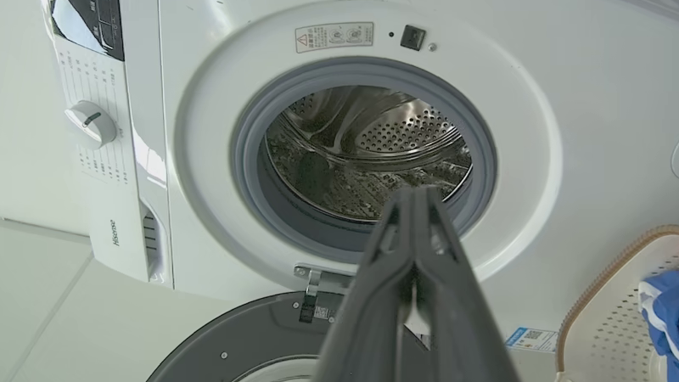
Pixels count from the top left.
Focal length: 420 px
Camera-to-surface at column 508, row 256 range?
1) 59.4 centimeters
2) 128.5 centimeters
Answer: 1
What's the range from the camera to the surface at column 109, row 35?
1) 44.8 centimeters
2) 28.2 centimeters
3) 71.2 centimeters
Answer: 1
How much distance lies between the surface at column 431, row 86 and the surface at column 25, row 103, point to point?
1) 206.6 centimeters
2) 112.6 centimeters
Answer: 2
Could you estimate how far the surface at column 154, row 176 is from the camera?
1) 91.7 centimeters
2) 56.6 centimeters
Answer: 2
